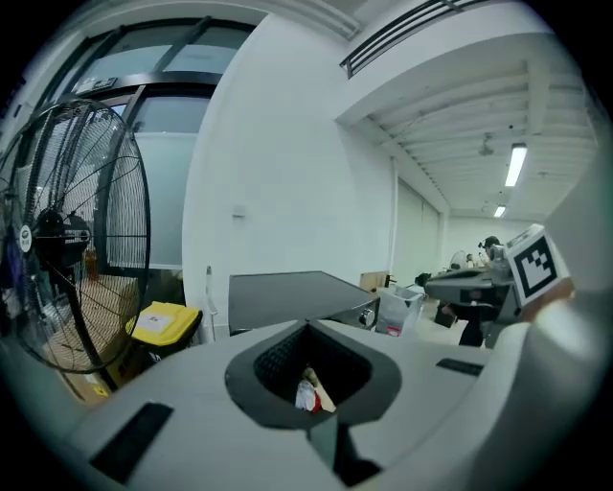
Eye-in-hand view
Query: Between the spot at pixel x=426, y=275 and the spot at pixel x=380, y=234, which is nearer the lens? Use a full sentence.
Result: Of the spot at pixel x=380, y=234 and the spot at pixel x=426, y=275, nearest the camera position is the spot at pixel x=380, y=234.
Query: From this vantage point, how far off is the spot at pixel x=207, y=130, in metres? Use a full sentence.
Result: Seen from the camera, the spot at pixel x=207, y=130 lies at a depth of 0.74 metres.
Query: What's the camera's distance to the spot at pixel x=353, y=137, in metres? Use a full sentence.
Result: The camera is separated from the spot at pixel x=353, y=137 by 1.40 metres.
Query: What's the camera depth reading for the spot at pixel x=258, y=132, in metres? Use a full sentence.
Result: From the viewpoint of this photo, the spot at pixel x=258, y=132 is 0.93 metres away.
